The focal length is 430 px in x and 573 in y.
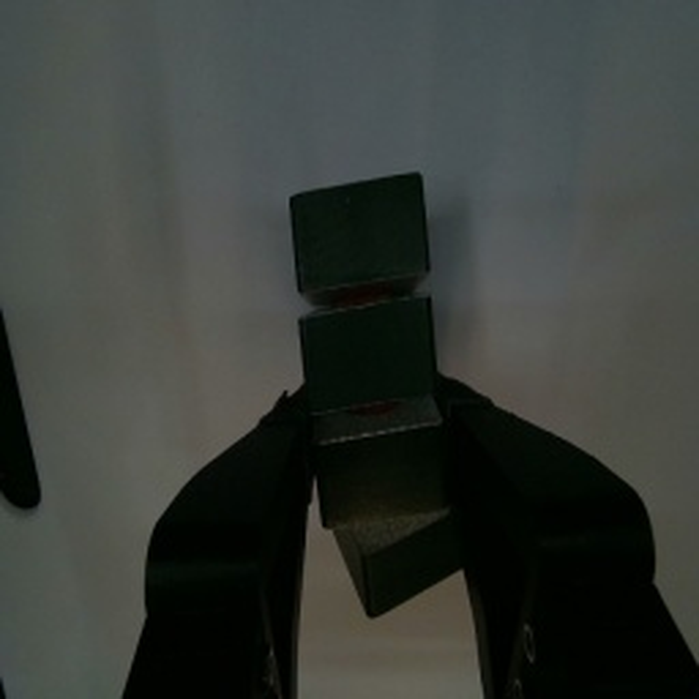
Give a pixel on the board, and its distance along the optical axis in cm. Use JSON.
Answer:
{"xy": [165, 219], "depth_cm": 16.4}

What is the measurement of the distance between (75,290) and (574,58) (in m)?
0.20

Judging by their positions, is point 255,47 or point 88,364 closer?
point 255,47

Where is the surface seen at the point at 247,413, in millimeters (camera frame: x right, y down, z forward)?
(-43, 20, 177)

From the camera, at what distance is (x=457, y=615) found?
182 millimetres

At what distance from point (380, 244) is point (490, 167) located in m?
0.07

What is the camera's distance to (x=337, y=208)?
10.6 centimetres

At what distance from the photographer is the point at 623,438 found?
6.40 inches

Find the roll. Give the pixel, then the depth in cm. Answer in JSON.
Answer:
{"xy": [364, 318], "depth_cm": 10.7}

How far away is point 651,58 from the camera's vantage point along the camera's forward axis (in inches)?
5.40

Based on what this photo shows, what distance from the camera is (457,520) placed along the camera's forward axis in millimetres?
113

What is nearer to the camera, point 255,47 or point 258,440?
point 258,440

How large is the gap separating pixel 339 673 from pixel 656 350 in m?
0.17

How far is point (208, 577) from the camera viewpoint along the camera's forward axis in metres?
0.07

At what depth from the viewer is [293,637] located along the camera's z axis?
10.2 centimetres

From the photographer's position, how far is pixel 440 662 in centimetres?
18.7

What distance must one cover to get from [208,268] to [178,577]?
4.43 inches

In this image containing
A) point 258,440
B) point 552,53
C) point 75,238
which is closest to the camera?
point 258,440

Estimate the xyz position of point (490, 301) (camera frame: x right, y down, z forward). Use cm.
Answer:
(5.1, -1.3, 15.8)
